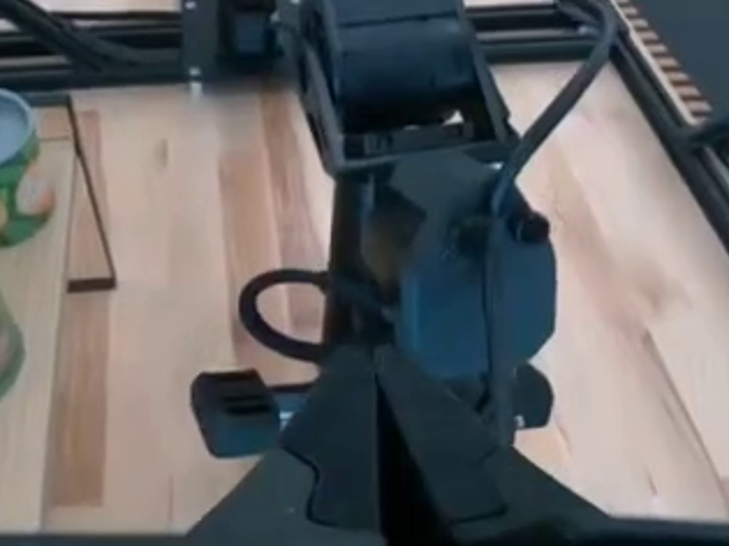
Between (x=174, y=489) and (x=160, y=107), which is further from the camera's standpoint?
(x=160, y=107)

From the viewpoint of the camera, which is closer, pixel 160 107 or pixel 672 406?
pixel 672 406

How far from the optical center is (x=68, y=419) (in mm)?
490

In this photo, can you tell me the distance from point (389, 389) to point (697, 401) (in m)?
0.520

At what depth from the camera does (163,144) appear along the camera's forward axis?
2.173 ft

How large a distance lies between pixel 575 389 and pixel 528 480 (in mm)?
500

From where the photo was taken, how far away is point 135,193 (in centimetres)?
62.1

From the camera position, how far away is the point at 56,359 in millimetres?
356

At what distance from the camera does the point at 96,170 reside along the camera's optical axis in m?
0.634

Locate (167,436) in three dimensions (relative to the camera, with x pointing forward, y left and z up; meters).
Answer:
(0.492, 0.132, -0.109)

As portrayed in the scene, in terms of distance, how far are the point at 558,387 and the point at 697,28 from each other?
2329mm

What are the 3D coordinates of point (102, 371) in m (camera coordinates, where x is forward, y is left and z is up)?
(0.516, 0.185, -0.070)

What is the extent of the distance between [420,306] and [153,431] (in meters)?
0.285

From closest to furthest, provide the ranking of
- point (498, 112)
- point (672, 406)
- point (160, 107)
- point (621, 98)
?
point (498, 112)
point (672, 406)
point (160, 107)
point (621, 98)

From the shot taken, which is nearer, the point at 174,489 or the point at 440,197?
the point at 440,197

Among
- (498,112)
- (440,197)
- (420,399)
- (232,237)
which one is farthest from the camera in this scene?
(232,237)

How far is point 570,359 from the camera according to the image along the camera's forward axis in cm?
56.3

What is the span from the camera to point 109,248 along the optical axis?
583 mm

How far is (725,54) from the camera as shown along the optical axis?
7.958 feet

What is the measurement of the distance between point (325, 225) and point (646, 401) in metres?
0.272

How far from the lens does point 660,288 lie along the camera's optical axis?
2.015ft

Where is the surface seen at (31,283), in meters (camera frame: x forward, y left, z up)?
(0.378, 0.175, -0.006)

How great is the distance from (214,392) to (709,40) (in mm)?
2518
